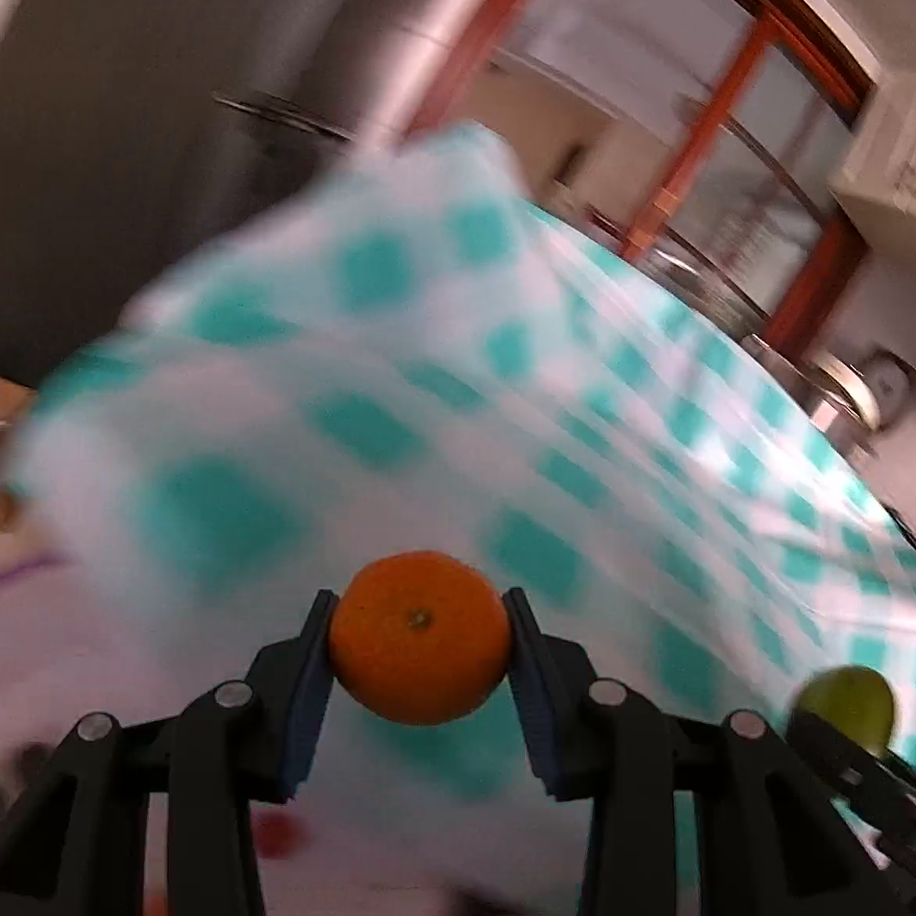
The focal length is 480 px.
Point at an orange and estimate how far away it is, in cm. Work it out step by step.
Location: (418, 627)
Opposite edges: (342, 597), (500, 680)
Size in pixels = sqrt((500 - 342)^2 + (680 - 597)^2) = 178 px
Actual size ≈ 3.9 cm
Depth = focal length * actual size / size in pixels = 480 * 3.9 / 178 = 10.5 cm
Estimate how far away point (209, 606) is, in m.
0.151
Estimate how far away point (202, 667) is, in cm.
13.3
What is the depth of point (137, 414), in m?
0.182
